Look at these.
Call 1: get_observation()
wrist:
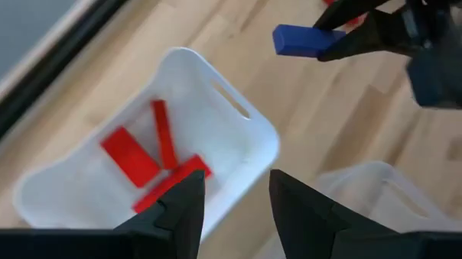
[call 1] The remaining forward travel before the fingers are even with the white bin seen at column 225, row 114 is 20 centimetres.
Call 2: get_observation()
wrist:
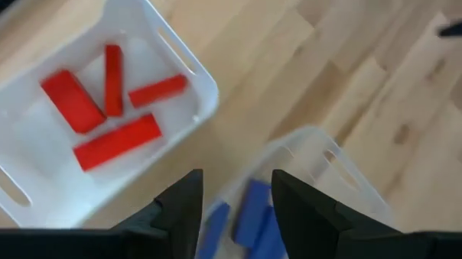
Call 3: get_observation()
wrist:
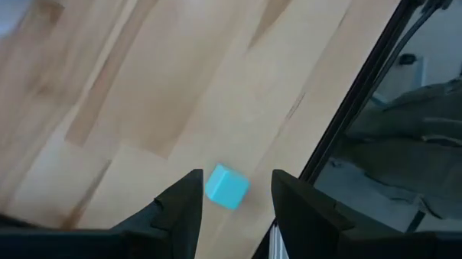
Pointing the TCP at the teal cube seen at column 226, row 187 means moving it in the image down.
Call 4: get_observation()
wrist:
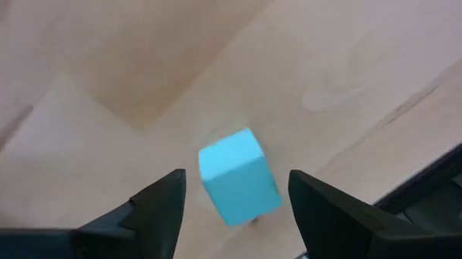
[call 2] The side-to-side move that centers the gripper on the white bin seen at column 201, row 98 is 3 centimetres left.
